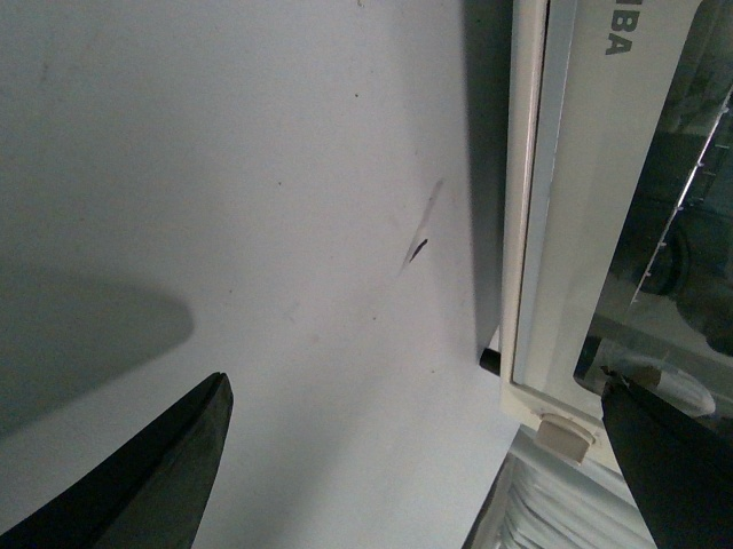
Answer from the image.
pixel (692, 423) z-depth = 8 centimeters
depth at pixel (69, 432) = 9 centimeters
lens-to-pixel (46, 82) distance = 6 centimeters
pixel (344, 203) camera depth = 13 centimeters
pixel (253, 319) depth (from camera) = 12 centimeters
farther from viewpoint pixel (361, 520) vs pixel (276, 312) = Pixel (361, 520)
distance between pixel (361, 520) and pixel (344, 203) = 20 centimeters
